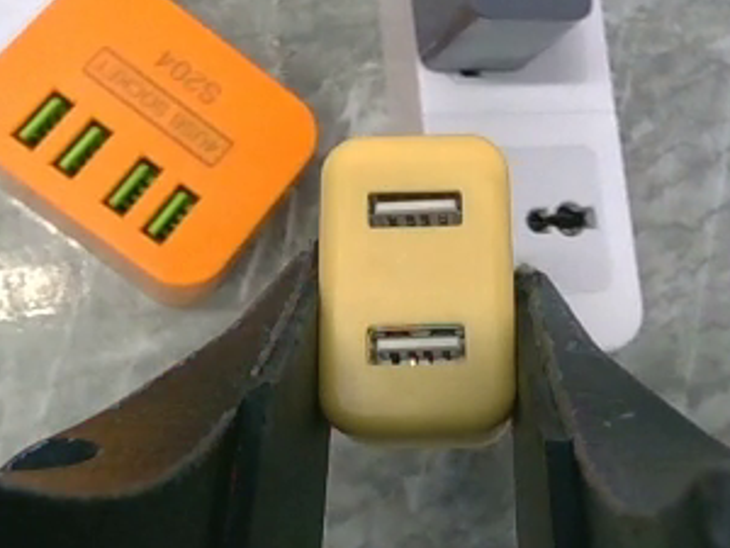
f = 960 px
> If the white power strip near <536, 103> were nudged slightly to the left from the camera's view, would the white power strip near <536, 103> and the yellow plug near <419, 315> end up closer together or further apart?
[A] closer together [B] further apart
A
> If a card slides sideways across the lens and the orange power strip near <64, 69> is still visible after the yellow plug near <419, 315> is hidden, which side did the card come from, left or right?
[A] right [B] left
A
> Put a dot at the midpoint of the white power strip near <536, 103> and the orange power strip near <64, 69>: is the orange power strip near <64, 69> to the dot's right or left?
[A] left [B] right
A
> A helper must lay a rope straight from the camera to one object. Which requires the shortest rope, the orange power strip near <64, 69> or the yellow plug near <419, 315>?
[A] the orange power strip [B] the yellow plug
B
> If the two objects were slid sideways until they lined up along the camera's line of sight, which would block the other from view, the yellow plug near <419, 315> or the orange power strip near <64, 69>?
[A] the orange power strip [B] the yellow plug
B
